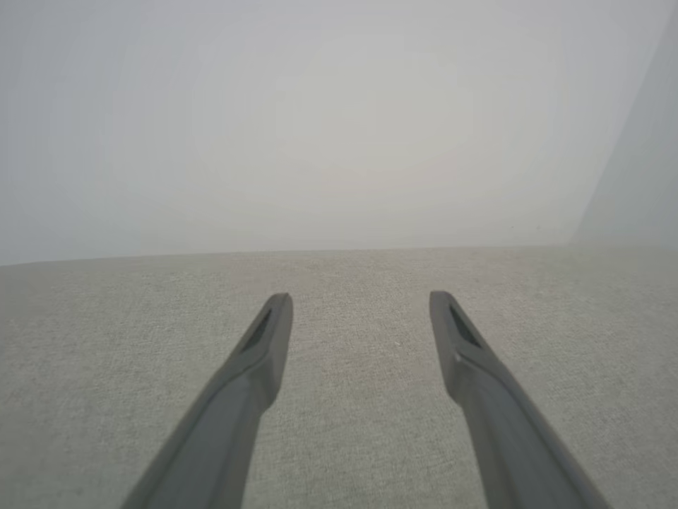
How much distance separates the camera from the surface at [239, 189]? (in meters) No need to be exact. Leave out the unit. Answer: 0.51
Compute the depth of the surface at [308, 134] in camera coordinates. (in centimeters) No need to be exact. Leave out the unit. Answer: 49
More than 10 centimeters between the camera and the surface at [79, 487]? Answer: yep
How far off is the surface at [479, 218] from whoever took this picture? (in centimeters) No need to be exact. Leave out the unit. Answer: 63
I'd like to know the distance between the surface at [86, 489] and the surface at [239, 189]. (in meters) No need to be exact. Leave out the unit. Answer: 0.40
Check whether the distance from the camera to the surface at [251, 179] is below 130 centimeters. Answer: yep
